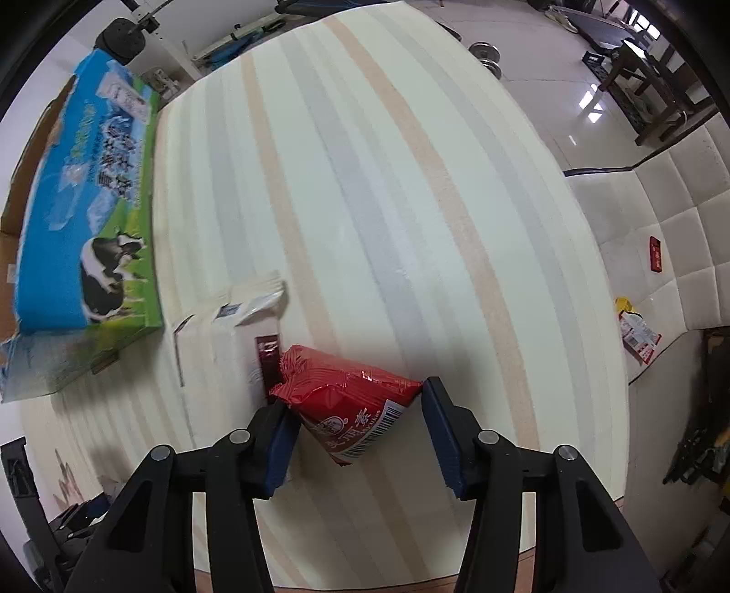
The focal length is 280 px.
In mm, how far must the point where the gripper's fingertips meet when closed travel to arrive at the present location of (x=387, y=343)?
23

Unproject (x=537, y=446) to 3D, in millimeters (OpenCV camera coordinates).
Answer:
(99, 79, 127)

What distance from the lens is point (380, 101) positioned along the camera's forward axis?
141mm

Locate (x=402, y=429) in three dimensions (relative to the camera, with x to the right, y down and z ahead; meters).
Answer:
(0.019, 0.061, 0.135)

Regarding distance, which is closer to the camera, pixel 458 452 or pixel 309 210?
pixel 458 452

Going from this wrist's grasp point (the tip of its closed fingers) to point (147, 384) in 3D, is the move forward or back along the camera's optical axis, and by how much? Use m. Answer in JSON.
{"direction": "forward", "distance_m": 0.030}

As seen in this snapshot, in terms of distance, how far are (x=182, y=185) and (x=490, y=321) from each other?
0.710ft

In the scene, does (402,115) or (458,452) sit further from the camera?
(402,115)

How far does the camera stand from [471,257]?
13.4cm

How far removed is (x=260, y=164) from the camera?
0.149 m

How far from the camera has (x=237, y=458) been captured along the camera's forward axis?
63 mm

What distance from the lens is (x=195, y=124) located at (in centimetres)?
16.0

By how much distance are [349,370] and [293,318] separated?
51 millimetres

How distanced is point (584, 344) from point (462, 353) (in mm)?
77

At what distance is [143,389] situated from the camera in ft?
0.524

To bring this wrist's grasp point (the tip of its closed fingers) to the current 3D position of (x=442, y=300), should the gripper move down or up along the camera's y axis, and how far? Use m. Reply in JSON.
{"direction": "up", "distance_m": 0.041}

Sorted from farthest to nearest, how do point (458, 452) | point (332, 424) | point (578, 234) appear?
point (578, 234) → point (332, 424) → point (458, 452)

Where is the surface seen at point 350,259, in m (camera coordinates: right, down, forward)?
(-0.007, -0.025, 0.141)

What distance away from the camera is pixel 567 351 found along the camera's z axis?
12.6 cm

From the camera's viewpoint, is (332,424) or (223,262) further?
(223,262)

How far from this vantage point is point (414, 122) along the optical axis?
139 mm

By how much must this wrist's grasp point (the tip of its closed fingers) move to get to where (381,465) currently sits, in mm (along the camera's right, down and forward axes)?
(8, 47, 7)

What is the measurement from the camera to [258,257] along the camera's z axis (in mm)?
146

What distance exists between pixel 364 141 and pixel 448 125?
0.051 meters

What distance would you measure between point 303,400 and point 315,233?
87mm

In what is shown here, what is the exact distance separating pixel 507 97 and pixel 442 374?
0.182 meters

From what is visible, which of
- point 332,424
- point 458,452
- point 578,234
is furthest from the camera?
point 578,234
